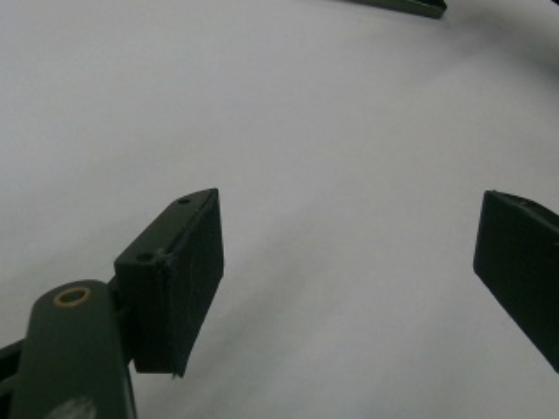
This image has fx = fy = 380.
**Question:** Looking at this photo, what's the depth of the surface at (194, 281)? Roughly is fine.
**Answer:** 8 centimetres.

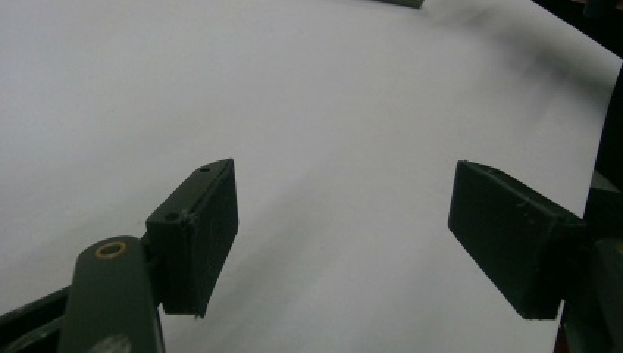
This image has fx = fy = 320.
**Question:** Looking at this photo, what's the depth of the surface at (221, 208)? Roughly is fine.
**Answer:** 8 centimetres.

